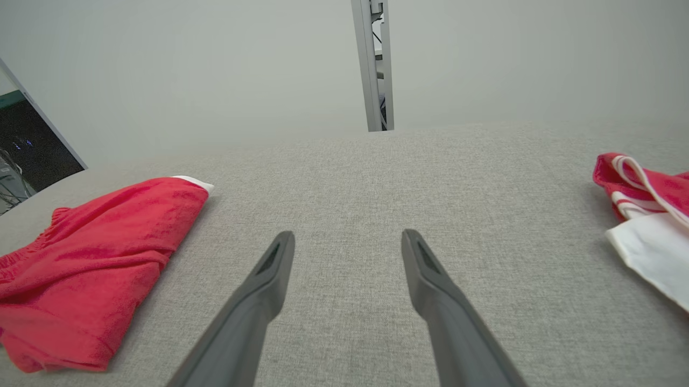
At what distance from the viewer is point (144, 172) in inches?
15.77

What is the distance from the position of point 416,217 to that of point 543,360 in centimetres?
11.6

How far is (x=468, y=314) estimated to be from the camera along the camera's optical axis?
6.8cm

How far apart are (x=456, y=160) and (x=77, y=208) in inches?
14.13

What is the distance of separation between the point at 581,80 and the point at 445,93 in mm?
263

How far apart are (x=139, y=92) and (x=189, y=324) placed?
77.0cm

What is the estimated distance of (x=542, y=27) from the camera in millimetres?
475

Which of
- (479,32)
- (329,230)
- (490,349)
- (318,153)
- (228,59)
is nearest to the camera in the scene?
(490,349)

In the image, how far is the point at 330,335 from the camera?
0.493 feet

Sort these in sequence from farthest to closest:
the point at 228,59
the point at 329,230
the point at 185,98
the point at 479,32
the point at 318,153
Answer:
the point at 185,98, the point at 228,59, the point at 479,32, the point at 318,153, the point at 329,230

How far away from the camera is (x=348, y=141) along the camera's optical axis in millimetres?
356

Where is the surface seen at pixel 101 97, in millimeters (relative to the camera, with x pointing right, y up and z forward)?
(-658, 320, 695)

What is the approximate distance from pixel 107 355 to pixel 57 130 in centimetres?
104.0

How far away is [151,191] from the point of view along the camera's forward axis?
232mm

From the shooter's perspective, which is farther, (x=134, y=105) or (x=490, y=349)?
(x=134, y=105)

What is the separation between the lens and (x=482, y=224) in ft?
0.632

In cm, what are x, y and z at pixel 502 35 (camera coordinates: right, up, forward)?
(30.5, 34.5, 49.7)

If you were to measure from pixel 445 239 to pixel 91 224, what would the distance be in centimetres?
27.4

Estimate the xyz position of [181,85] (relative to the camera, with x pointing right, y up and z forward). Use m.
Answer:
(-0.405, 0.321, 0.651)

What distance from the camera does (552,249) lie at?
16.8 cm

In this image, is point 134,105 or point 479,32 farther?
point 134,105

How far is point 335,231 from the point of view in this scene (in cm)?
21.0

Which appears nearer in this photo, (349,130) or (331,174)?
(331,174)
